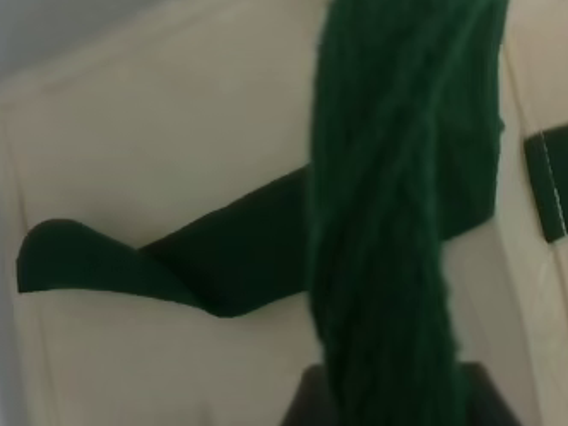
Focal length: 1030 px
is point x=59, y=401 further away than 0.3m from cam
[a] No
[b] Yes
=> b
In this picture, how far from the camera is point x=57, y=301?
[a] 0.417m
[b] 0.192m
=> a
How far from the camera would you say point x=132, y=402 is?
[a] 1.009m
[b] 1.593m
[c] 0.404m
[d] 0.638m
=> c
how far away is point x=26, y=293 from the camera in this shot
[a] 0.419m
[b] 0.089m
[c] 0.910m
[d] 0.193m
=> a
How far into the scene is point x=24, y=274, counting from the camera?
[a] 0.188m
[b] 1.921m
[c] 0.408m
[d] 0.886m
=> c
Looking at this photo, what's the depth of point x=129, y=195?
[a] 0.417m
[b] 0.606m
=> a
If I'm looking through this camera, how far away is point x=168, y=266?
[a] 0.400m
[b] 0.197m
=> a
